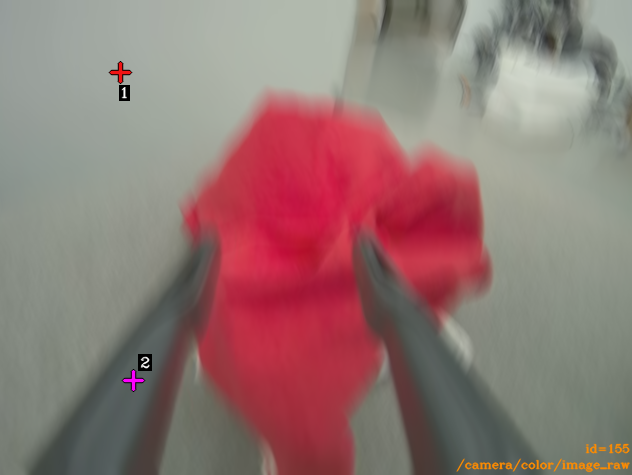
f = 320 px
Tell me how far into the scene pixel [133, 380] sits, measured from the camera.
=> ~5.7 centimeters.
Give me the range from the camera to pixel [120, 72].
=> ~51.0 centimeters.
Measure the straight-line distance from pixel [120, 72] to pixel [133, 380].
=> ~63.1 centimeters.
